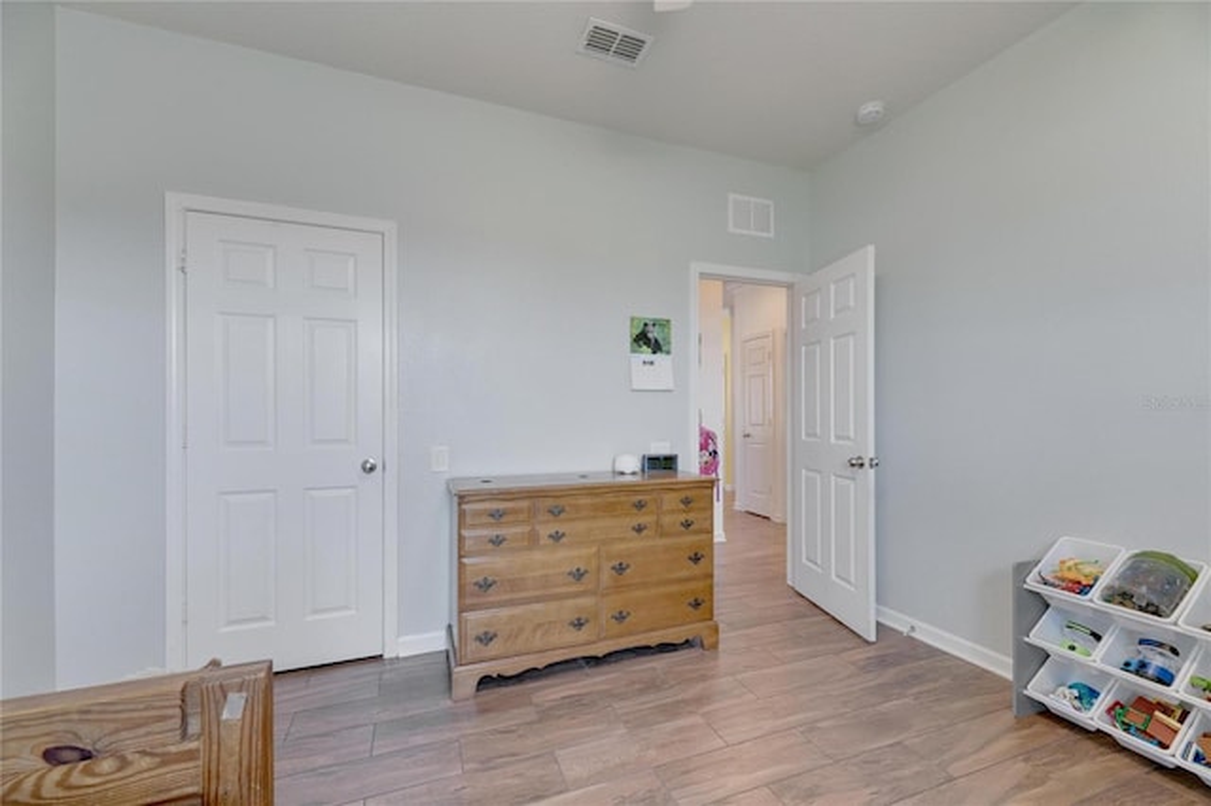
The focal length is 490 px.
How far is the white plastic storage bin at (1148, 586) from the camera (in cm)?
166.7
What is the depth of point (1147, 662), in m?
1.686
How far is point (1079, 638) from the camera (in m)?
1.878
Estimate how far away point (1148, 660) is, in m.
1.711
